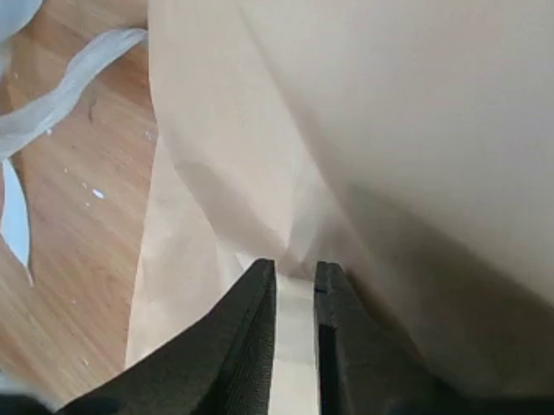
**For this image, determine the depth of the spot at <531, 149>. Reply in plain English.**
About 11.0 cm.

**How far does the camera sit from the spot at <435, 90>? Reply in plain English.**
I'd estimate 12.3 cm.

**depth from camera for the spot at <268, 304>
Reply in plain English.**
Depth: 13.0 cm.

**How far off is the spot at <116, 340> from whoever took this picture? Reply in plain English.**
That's 30.0 cm.

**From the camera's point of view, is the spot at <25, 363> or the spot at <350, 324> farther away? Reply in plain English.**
Looks like the spot at <25, 363>.

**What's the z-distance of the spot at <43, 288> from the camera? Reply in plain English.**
I'd say 35.5 cm.

